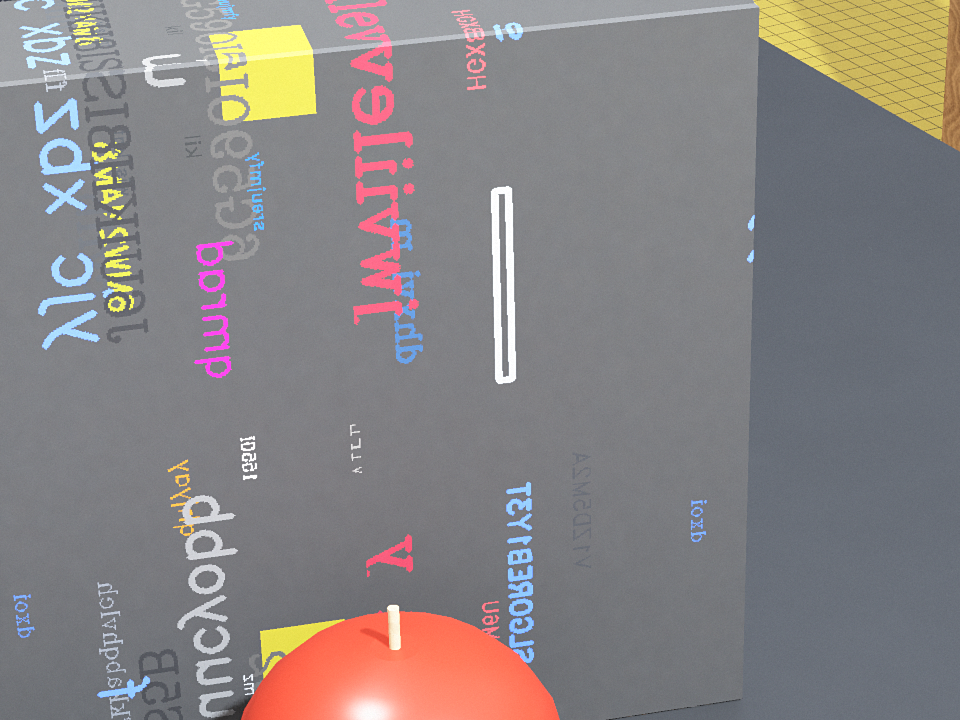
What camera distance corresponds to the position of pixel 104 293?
2.015 ft

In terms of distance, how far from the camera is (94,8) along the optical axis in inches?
24.65

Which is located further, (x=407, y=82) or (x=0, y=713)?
(x=0, y=713)

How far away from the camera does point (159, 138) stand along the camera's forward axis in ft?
1.97

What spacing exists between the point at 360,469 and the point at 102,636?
0.07 m

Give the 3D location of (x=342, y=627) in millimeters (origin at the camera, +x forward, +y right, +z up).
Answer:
(617, -31, -60)

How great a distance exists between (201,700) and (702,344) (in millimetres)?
149

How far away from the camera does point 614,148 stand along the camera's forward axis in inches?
24.66

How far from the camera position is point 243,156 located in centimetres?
60.7

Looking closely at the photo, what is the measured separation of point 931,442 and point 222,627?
0.26 m

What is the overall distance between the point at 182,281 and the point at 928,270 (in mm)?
379

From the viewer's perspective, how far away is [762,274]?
92.7cm

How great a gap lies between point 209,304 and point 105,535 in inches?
2.49

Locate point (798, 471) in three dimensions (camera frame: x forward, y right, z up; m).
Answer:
(0.809, 0.094, -0.033)

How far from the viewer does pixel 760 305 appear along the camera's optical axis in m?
0.91

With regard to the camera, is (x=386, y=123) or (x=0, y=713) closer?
(x=386, y=123)

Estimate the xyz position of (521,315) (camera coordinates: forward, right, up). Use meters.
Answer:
(0.641, 0.010, 0.010)

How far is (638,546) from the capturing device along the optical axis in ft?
2.22

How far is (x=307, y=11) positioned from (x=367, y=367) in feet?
0.27

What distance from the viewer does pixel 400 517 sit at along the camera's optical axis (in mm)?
658

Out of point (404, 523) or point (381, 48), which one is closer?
point (381, 48)
